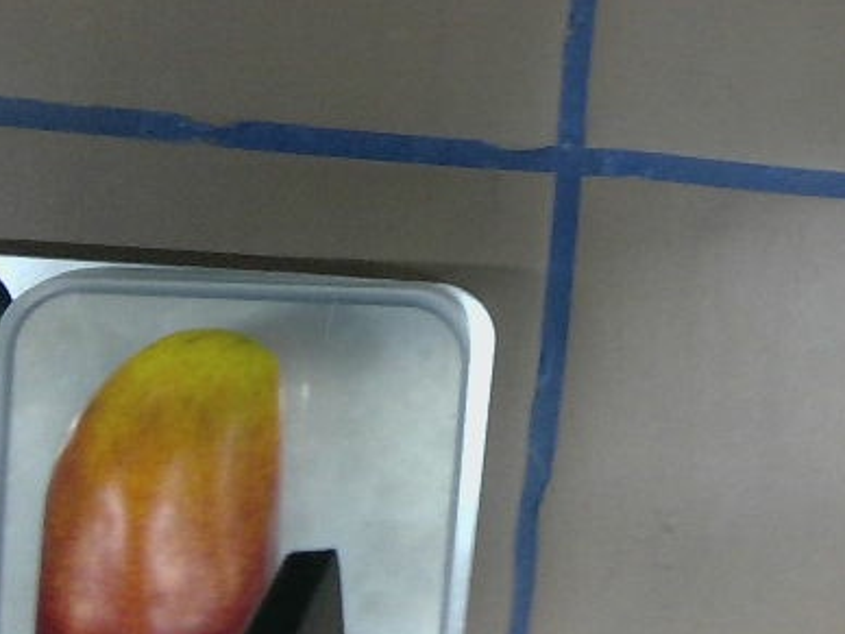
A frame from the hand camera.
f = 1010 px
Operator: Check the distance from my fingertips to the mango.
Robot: approximately 18.4 centimeters
